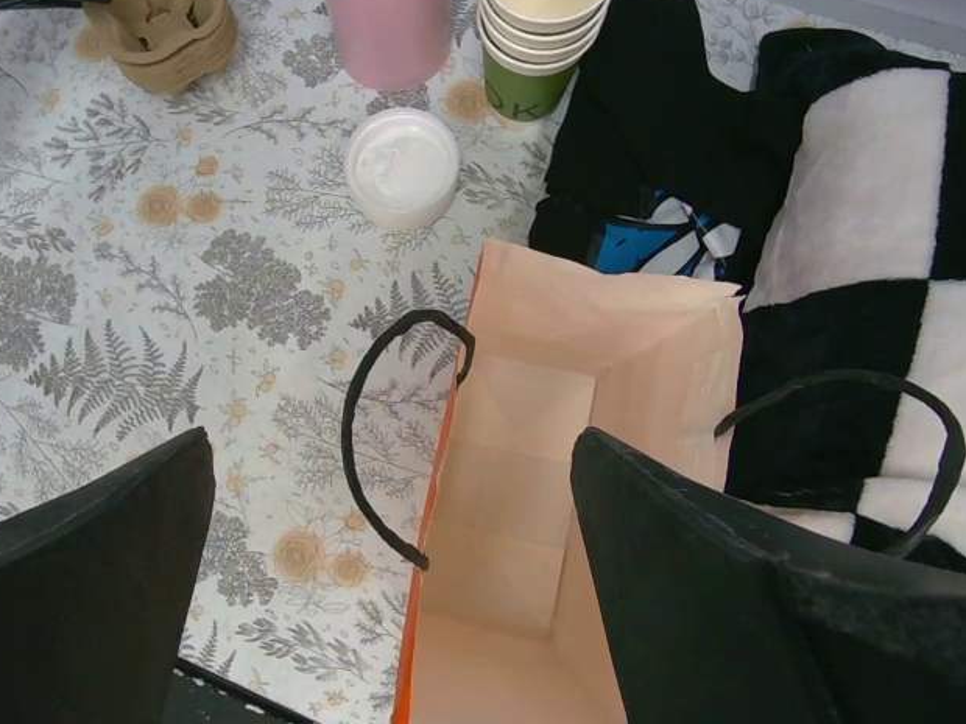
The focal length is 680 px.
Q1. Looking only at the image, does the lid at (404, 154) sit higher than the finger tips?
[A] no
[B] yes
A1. B

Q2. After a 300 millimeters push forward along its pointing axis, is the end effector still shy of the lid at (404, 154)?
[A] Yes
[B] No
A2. A

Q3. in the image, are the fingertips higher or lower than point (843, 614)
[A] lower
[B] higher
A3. B

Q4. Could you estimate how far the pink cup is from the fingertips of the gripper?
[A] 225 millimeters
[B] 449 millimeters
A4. B

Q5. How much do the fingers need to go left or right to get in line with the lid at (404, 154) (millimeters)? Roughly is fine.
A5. Right: 8 millimeters

